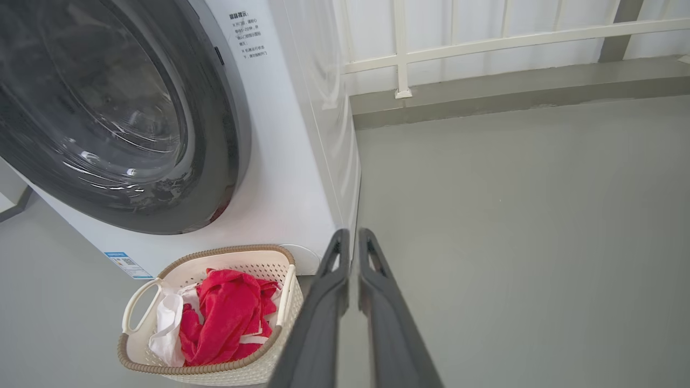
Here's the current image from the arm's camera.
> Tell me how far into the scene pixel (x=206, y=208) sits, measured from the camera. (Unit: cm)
41.3
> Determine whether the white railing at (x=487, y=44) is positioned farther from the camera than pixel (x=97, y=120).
yes
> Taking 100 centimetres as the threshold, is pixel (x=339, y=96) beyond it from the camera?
no
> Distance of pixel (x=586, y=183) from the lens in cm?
64.8
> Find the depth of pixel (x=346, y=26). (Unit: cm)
104.7
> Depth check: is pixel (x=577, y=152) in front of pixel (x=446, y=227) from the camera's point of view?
no
